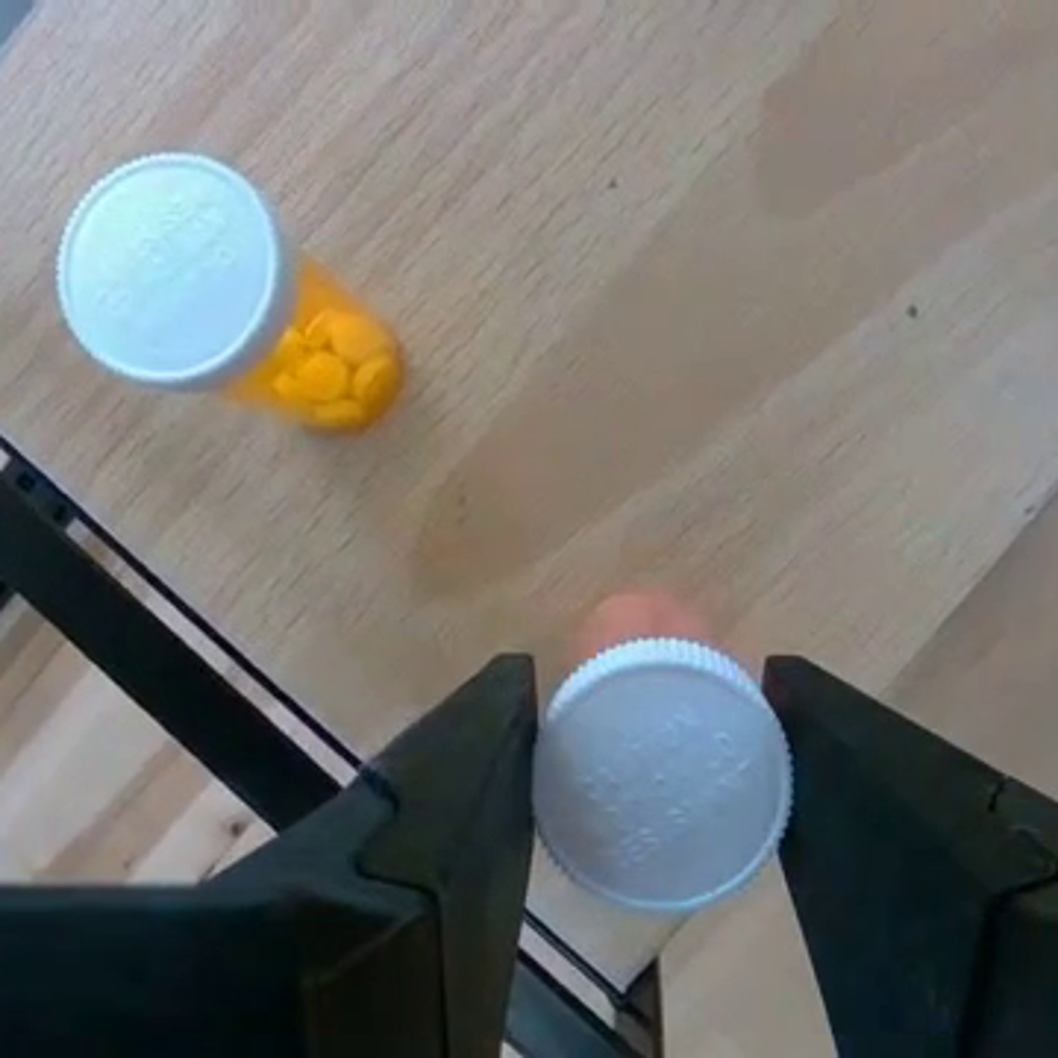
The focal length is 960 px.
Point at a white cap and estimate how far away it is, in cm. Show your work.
Position in the image: (662, 750)
Endpoints: (662, 639), (662, 912)
Apparent size = 912 - 639 = 273 px
Real size ≈ 2.7 cm
Depth = focal length · real size / apparent size = 960 · 2.7 / 273 = 9.5 cm
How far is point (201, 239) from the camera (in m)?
0.102
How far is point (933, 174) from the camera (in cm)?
15.6
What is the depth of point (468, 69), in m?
0.161
